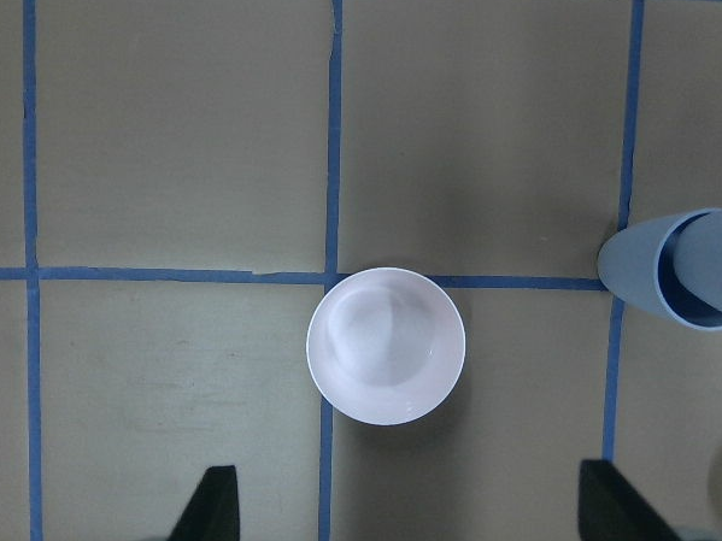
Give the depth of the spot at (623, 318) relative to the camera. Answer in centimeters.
About 46.9 cm from the camera.
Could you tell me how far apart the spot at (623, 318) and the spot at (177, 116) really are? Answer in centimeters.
Just about 40.4 cm.
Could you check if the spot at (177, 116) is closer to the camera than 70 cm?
Yes
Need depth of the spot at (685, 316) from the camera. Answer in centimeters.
About 38.4 cm.
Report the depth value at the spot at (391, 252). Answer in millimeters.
The camera is 460 mm from the spot at (391, 252).
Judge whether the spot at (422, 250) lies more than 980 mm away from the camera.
No
